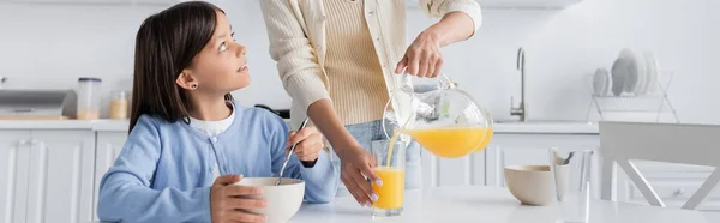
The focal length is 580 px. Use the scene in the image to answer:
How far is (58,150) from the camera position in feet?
7.21

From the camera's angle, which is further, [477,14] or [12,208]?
[12,208]

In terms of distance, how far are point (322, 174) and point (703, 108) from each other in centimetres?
239

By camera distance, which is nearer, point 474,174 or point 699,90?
point 474,174

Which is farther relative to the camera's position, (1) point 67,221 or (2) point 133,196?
(1) point 67,221

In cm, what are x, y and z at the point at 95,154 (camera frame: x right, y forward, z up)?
(-99, 219, -16)

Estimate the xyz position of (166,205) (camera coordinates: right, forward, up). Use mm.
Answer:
(-246, 739, -119)

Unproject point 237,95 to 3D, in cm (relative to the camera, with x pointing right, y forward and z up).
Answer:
(-56, 266, 7)

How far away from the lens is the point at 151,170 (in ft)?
3.02

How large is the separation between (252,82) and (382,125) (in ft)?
5.21

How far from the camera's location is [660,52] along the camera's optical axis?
8.87ft

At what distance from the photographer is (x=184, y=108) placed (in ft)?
3.38

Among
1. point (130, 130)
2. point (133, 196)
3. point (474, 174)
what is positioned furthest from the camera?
point (474, 174)

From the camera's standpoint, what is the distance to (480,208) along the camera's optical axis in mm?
848

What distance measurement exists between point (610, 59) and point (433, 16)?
172 centimetres

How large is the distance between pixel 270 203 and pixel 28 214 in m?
1.94

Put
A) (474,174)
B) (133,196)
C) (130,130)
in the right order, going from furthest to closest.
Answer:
(474,174)
(130,130)
(133,196)

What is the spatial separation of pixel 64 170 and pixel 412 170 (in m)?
1.64

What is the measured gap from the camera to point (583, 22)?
107 inches

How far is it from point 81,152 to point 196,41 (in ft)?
4.64

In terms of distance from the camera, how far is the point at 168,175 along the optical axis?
3.17 ft

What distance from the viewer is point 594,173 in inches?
31.4

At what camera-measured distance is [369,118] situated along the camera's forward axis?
120cm
